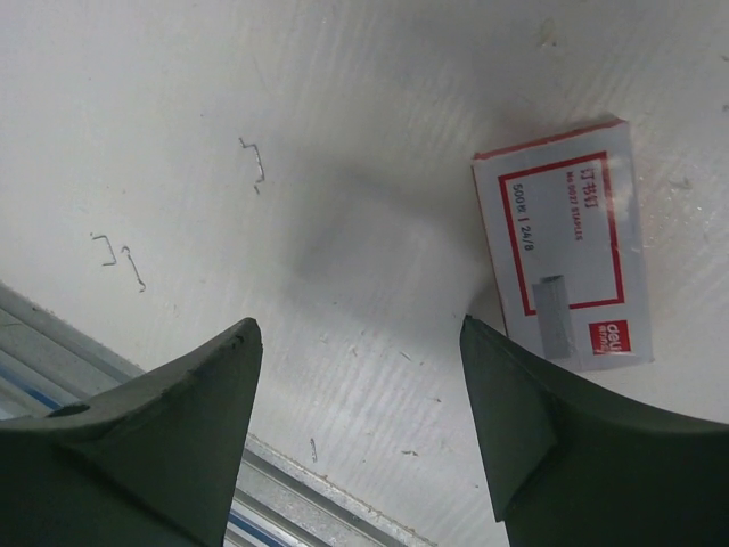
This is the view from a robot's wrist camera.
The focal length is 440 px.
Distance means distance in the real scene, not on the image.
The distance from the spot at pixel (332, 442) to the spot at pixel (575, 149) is 145 mm.
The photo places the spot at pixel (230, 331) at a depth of 129 mm.
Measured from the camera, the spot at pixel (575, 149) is 122 mm away.
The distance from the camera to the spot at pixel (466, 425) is 167 mm.
